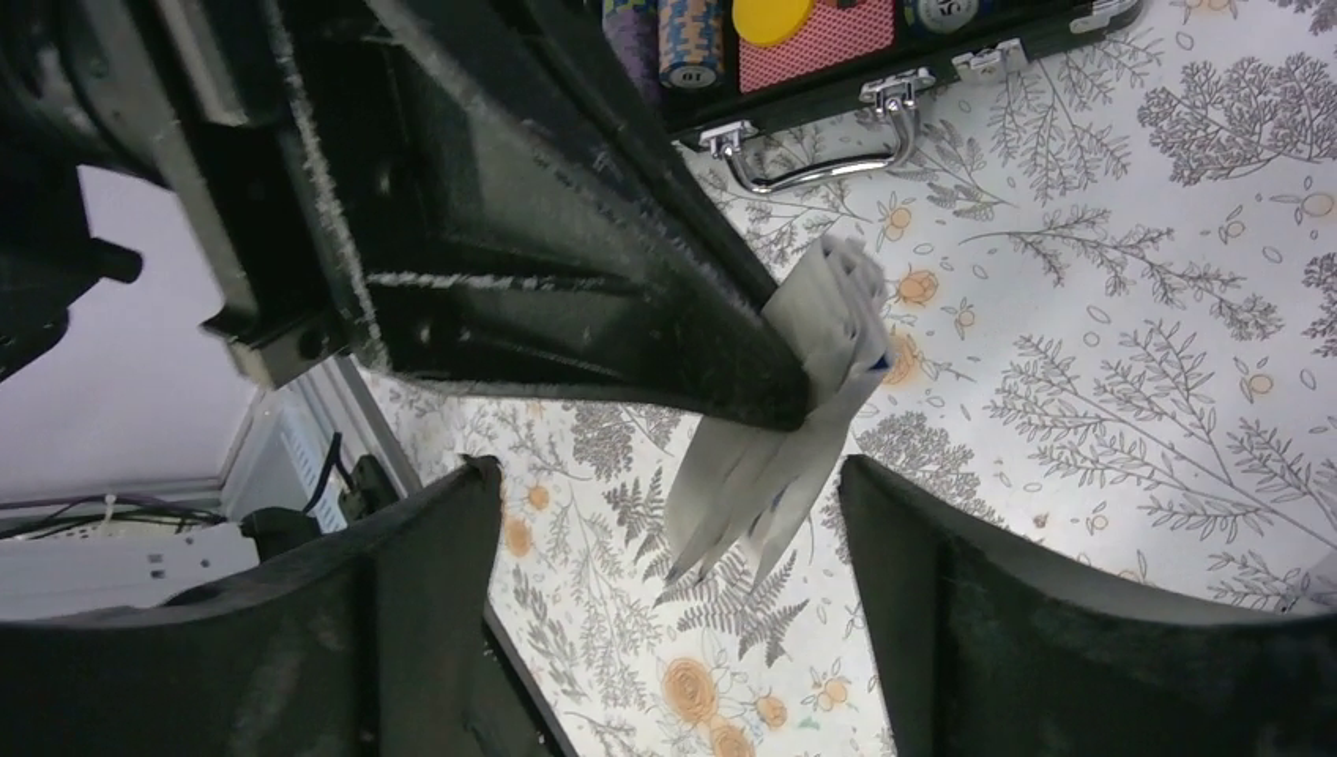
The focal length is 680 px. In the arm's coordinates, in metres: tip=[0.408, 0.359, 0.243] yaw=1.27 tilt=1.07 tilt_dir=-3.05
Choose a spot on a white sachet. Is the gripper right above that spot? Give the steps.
White sachet: at (754, 472)
Going straight down, the gripper lands at: (946, 447)
Error right in the image ~ 0.023 m, ignoring height (the point only appears left of the landing spot because of the viewpoint)
Error up in the image ~ 0.001 m
Image right, in the arm's axes = (cos(yaw), sin(yaw)) = (cos(1.27), sin(1.27)) = (0.296, 0.955)
Image up, in the arm's axes = (-sin(yaw), cos(yaw)) = (-0.955, 0.296)
Move = error right * image right + error up * image up = 0.023 * (0.296, 0.955) + 0.001 * (-0.955, 0.296) = (0.006, 0.022) m
Target = tip + move = (0.408, 0.359) + (0.006, 0.022) = (0.414, 0.381) m
Length of the move = sqrt(0.006**2 + 0.022**2) = 0.023 m
Lined up (within 0.02 m)? 0.023 >= 0.02, so no
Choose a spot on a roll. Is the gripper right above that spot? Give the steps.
Roll: at (680, 55)
Going straight down, the gripper lands at: (946, 447)
Error right in the image ~ -0.124 m
Error up in the image ~ 0.221 m
Image right, in the arm's axes = (cos(yaw), sin(yaw)) = (cos(1.27), sin(1.27)) = (0.296, 0.955)
Image up, in the arm's axes = (-sin(yaw), cos(yaw)) = (-0.955, 0.296)
Move = error right * image right + error up * image up = -0.124 * (0.296, 0.955) + 0.221 * (-0.955, 0.296) = (-0.248, -0.053) m
Target = tip + move = (0.408, 0.359) + (-0.248, -0.053) = (0.160, 0.306) m
Length of the move = sqrt((-0.248)**2 + (-0.053)**2) = 0.254 m
Lined up (within 0.02 m)? 0.254 >= 0.02, so no
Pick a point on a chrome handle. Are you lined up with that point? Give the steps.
Chrome handle: at (888, 93)
Going straight down, the gripper lands at: (946, 447)
Error right in the image ~ -0.013 m
Error up in the image ~ 0.172 m
Image right, in the arm's axes = (cos(yaw), sin(yaw)) = (cos(1.27), sin(1.27)) = (0.296, 0.955)
Image up, in the arm's axes = (-sin(yaw), cos(yaw)) = (-0.955, 0.296)
Move = error right * image right + error up * image up = -0.013 * (0.296, 0.955) + 0.172 * (-0.955, 0.296) = (-0.168, 0.038) m
Target = tip + move = (0.408, 0.359) + (-0.168, 0.038) = (0.240, 0.397) m
Length of the move = sqrt((-0.168)**2 + 0.038**2) = 0.172 m
Lined up (within 0.02 m)? 0.172 >= 0.02, so no
